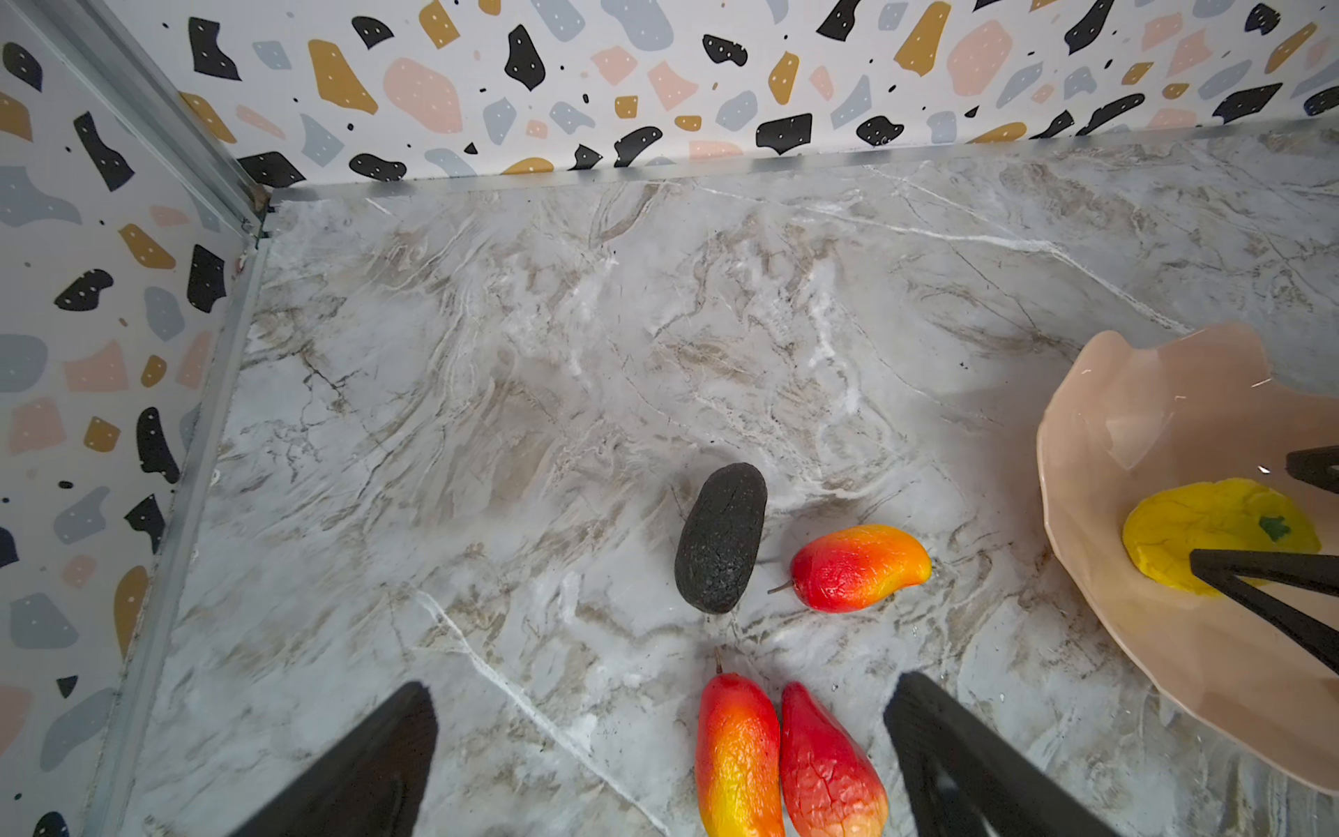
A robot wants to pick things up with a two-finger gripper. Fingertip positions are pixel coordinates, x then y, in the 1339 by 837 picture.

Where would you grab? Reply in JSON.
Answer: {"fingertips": [[829, 519], [871, 626]]}

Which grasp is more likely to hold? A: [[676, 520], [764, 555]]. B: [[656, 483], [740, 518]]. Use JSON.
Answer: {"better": "A", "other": "finger_hits_object"}

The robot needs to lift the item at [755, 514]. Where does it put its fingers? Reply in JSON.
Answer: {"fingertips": [[672, 515], [770, 559]]}

